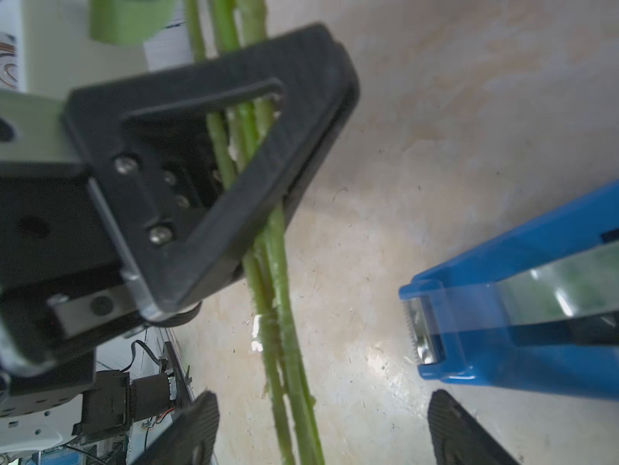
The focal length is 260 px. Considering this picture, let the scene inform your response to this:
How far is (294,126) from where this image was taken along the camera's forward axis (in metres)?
0.06

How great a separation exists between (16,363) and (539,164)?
18.4cm

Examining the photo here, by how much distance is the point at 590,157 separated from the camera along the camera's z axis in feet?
0.32

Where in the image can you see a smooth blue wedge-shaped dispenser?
(519, 362)

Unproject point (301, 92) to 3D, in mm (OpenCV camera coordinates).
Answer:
(-2, -31, 63)

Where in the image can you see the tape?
(600, 281)

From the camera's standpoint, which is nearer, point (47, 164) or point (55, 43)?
point (47, 164)

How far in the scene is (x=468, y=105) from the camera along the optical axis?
0.14m

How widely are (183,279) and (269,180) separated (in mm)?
35

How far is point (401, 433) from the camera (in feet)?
0.49

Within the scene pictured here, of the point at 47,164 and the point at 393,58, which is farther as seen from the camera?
the point at 393,58

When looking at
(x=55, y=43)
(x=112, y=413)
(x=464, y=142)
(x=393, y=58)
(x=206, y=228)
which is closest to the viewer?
(x=206, y=228)

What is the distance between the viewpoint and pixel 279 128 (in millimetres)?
65

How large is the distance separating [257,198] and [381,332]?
13.4 centimetres

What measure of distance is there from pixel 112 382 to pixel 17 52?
465 millimetres

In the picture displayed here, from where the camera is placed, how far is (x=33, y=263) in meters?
0.07

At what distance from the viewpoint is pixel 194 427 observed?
7.6cm

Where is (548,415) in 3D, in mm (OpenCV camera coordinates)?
(99, 70, 100)

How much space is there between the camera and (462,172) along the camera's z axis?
0.442 feet
